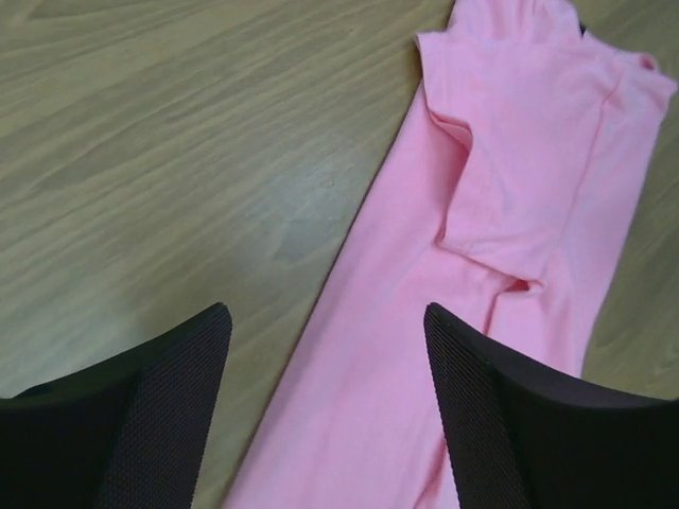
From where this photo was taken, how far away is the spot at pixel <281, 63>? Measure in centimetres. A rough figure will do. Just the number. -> 25
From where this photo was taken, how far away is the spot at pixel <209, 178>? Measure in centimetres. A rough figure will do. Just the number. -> 23
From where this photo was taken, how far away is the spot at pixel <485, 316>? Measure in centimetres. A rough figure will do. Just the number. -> 29
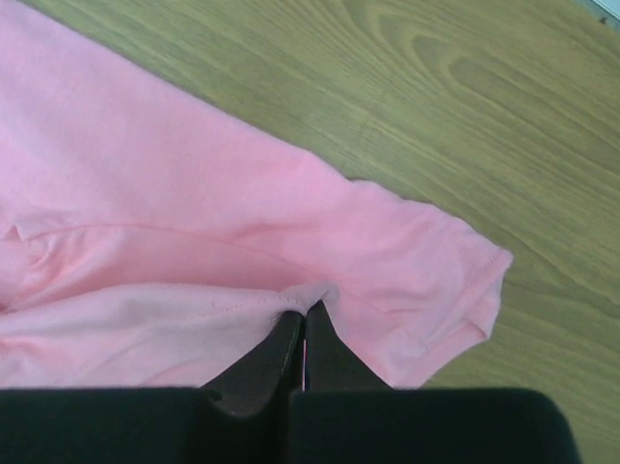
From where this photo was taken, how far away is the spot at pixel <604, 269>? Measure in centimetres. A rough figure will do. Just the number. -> 27
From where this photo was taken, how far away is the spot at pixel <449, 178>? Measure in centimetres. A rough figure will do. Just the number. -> 25
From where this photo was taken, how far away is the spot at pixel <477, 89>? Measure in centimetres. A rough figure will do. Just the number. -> 24
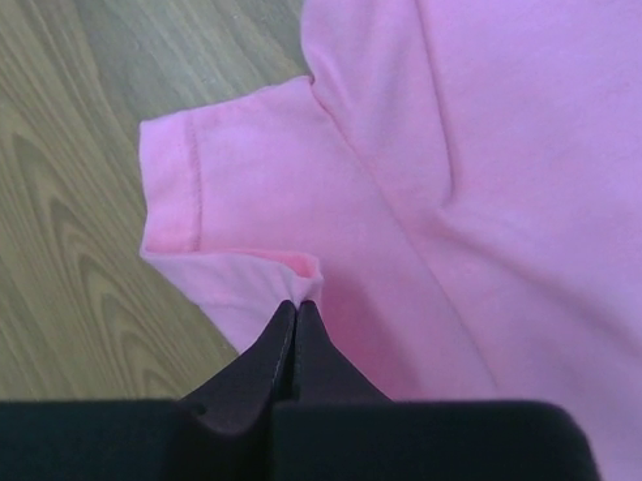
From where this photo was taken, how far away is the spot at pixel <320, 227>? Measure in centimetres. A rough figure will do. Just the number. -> 20
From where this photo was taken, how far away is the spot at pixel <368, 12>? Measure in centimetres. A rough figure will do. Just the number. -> 18
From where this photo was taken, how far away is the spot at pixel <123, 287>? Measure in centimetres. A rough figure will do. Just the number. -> 23
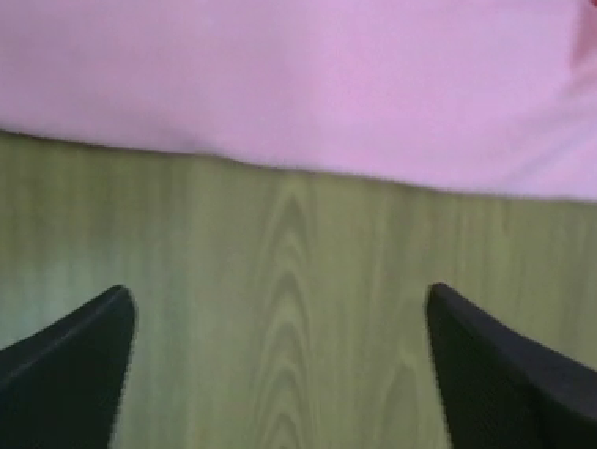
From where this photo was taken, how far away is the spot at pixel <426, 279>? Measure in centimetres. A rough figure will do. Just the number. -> 29
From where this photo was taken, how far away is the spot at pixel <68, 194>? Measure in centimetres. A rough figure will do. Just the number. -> 19
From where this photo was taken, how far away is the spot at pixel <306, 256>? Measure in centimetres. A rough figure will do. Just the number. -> 24
